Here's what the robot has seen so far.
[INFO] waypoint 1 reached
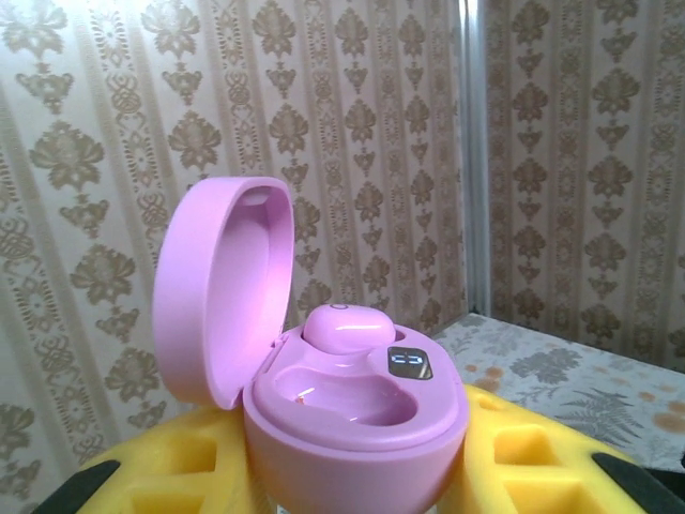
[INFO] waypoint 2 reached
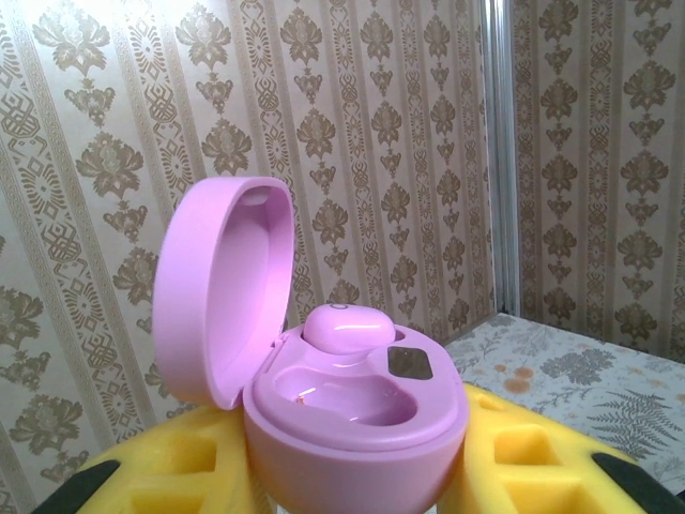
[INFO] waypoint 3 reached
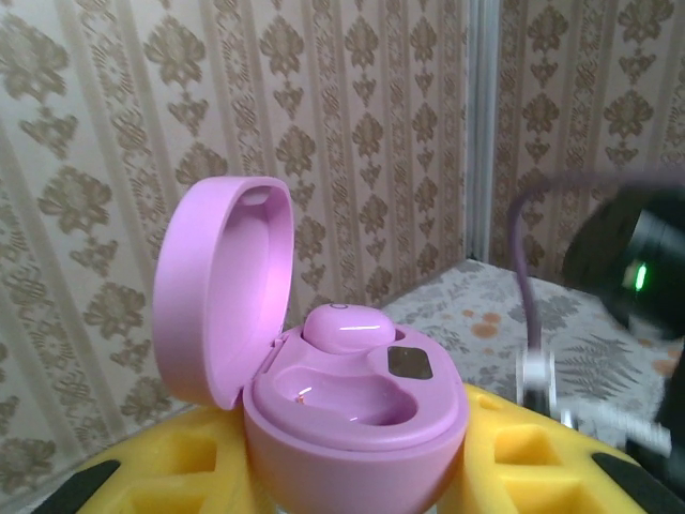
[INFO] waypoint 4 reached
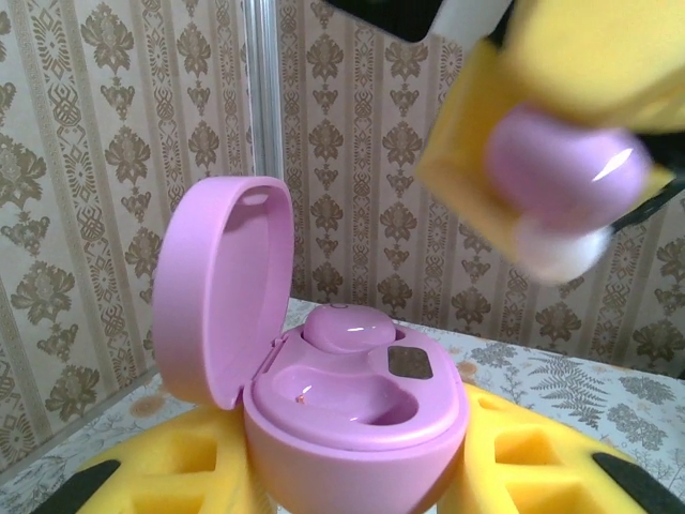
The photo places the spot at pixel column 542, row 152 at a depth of 54 millimeters.
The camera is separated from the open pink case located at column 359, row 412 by 72 millimeters.
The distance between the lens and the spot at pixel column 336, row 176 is 758 millimeters.
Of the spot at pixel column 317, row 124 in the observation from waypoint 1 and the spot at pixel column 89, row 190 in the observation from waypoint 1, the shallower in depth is the spot at pixel column 89, row 190 in the observation from waypoint 1.
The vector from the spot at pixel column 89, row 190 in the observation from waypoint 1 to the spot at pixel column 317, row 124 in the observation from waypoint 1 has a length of 327 millimeters.
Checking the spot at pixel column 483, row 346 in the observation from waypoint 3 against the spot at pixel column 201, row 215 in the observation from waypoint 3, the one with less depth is the spot at pixel column 201, row 215 in the observation from waypoint 3.
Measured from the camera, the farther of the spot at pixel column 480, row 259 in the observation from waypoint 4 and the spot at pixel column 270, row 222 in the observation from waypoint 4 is the spot at pixel column 480, row 259 in the observation from waypoint 4.
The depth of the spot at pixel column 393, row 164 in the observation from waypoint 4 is 708 millimeters.
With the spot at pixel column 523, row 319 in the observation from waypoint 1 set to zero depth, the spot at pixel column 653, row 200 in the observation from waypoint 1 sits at -248 millimeters.
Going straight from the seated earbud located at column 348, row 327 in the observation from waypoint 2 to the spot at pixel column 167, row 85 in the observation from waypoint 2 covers 512 millimeters.
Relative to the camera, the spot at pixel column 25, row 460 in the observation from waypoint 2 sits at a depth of 468 millimeters.
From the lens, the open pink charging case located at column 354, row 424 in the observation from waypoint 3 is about 60 millimeters away.
